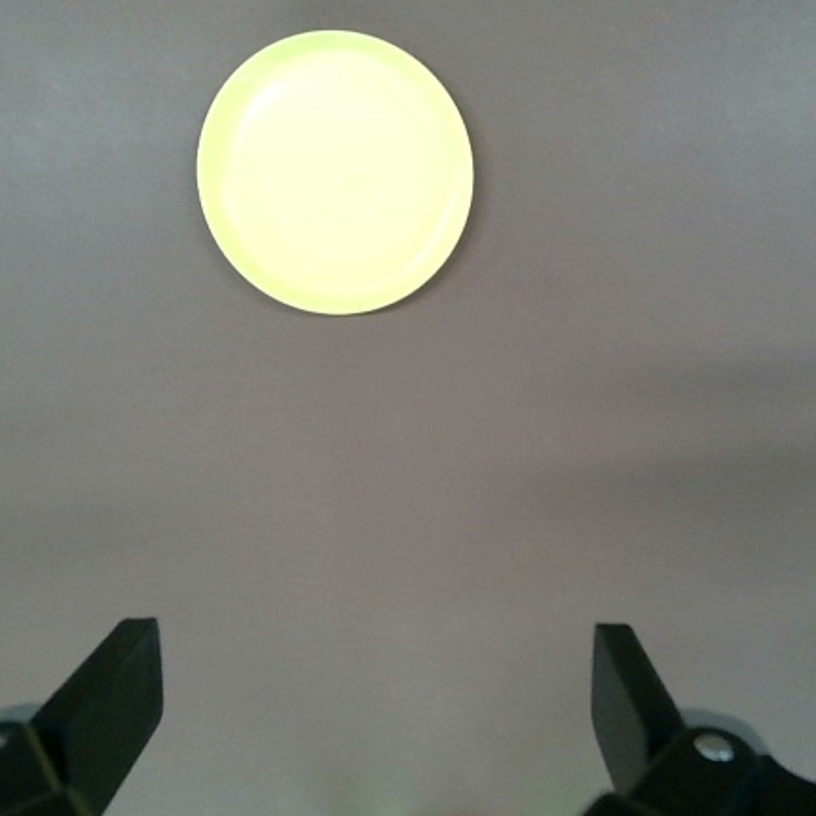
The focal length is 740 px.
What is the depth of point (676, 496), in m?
0.56
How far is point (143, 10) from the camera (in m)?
0.48
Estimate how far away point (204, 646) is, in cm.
58.1
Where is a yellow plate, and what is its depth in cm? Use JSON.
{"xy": [336, 173], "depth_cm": 50.3}
